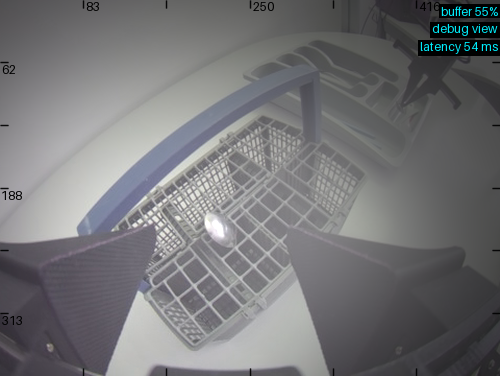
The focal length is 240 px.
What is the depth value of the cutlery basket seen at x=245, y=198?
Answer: 0.209 metres.
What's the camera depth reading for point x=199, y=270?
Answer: 0.182 metres.
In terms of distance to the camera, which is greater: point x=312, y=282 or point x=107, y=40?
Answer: Point x=107, y=40.
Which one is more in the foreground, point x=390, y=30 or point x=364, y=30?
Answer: Point x=390, y=30.
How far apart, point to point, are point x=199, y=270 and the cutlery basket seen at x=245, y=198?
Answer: 0.074 metres.
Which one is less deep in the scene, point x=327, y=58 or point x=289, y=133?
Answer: Point x=289, y=133.
